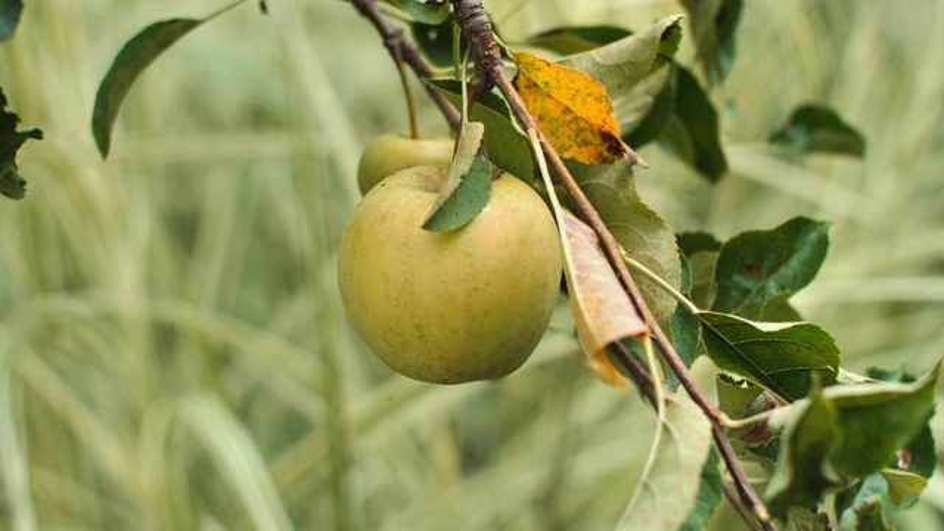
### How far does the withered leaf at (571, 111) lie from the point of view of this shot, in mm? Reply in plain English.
485 mm from the camera.

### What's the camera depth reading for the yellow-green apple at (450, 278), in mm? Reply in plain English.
Estimated at 458 mm.

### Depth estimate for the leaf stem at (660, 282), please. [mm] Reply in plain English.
Around 476 mm.

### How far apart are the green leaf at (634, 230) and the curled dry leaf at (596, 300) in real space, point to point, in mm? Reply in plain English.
I get 76 mm.

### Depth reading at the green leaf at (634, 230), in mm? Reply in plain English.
It's about 501 mm away.

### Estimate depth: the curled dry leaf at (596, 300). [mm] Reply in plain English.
The camera is 431 mm from the curled dry leaf at (596, 300).

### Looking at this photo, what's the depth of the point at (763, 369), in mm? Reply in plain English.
Roughly 490 mm.

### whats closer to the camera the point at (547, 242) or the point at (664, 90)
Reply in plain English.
The point at (547, 242) is nearer the lens.

